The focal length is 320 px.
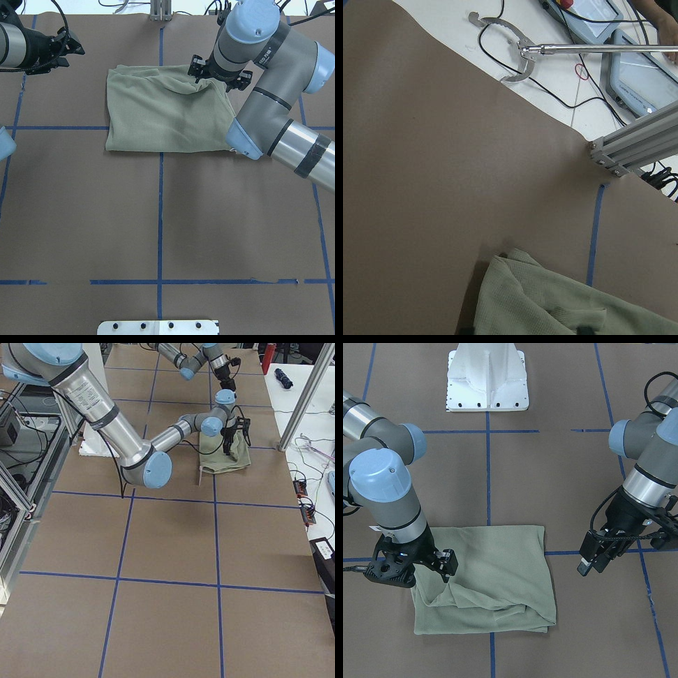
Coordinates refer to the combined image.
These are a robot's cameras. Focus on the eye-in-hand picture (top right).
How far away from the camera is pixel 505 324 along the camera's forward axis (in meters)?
0.326

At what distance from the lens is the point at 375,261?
0.280 m

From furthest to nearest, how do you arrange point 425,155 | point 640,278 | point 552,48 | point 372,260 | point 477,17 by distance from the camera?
point 552,48
point 477,17
point 640,278
point 425,155
point 372,260

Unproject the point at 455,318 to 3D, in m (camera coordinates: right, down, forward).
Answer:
(-0.052, 0.142, 0.302)

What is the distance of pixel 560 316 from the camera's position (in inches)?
14.38

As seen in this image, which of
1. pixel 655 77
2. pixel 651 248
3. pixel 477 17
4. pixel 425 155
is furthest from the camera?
pixel 655 77

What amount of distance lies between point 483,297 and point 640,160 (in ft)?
0.944

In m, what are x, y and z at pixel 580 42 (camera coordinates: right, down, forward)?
(0.160, -0.285, 0.749)

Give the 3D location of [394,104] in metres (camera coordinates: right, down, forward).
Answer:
(-0.121, -0.066, 0.338)

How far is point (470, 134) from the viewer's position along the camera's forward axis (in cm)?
38.0

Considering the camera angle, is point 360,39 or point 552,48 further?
point 552,48

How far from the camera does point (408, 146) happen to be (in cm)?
33.2

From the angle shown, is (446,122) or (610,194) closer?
(446,122)

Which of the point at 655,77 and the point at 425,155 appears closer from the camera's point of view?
the point at 425,155

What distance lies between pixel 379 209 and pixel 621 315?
1.078ft

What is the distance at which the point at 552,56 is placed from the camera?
0.697m

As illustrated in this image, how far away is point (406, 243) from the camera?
0.299m

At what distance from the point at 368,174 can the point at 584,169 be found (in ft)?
0.965

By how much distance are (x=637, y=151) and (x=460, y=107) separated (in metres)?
0.243

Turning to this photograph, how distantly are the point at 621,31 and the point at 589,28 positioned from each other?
5.67 inches

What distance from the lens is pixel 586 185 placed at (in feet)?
1.519

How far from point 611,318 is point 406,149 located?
32.3cm

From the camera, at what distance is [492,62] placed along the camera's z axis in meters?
0.591
